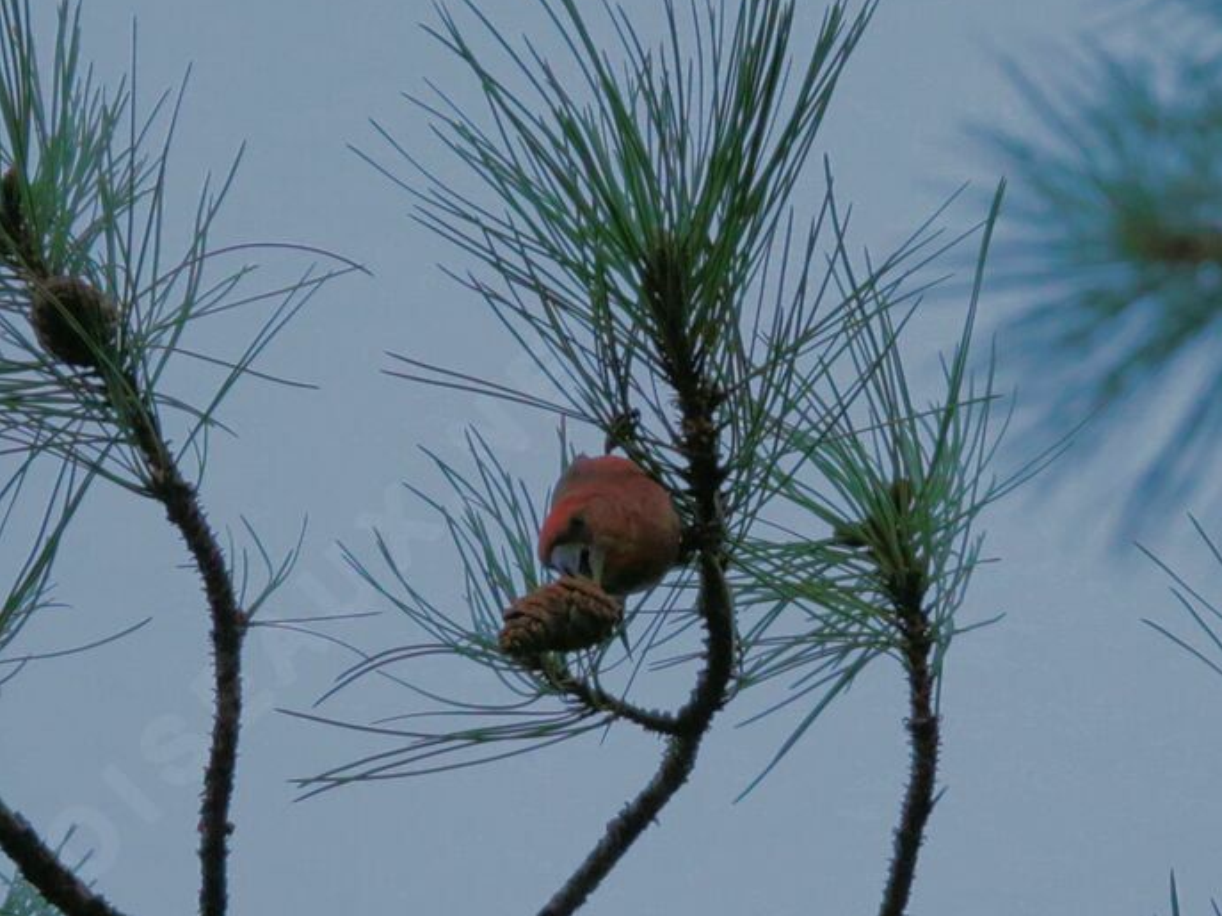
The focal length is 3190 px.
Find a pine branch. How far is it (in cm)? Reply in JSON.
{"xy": [676, 747], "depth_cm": 145.8}
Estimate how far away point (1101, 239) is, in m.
1.11
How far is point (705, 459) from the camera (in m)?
1.35
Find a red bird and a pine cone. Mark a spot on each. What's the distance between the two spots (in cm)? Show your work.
Red bird: pixel (611, 525), depth ≈ 132.3 cm
Pine cone: pixel (559, 618), depth ≈ 130.0 cm
Gap across the image ≈ 4.5 cm
Depth gap = 132.3 - 130.0 = 2.3 cm
Total distance = √(gap across the image² + depth gap²) = √(4.5² + 2.3²) = 5.1 cm
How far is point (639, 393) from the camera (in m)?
1.37
